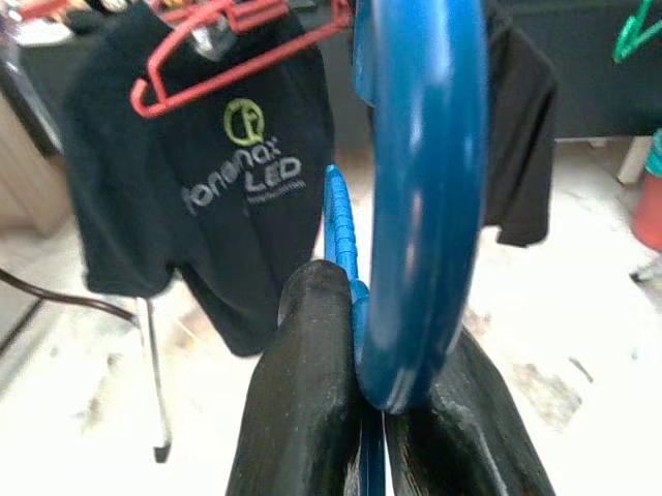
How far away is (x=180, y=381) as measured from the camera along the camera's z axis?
95.0 cm

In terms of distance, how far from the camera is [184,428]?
0.874 meters

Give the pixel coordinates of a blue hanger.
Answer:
[420,187]

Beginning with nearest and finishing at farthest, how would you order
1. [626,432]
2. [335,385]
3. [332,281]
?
1. [335,385]
2. [332,281]
3. [626,432]

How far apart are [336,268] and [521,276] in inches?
43.92

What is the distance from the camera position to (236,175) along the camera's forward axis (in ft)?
1.686

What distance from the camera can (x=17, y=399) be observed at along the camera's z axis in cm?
96.2

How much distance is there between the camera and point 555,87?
0.411m

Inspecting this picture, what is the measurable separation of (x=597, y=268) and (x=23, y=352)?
4.820 ft

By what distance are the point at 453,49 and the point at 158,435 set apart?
942 mm

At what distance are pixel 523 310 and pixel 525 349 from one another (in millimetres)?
110

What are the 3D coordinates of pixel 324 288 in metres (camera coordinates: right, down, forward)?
(-0.001, 0.008, 0.076)

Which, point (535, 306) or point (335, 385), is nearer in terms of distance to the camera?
point (335, 385)

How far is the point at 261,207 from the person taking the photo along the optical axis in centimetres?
56.7

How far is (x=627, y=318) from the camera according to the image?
0.968 metres

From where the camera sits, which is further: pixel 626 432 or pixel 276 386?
pixel 626 432

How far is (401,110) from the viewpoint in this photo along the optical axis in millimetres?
46

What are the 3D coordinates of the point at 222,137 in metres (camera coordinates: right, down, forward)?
(-0.123, -0.121, 0.477)
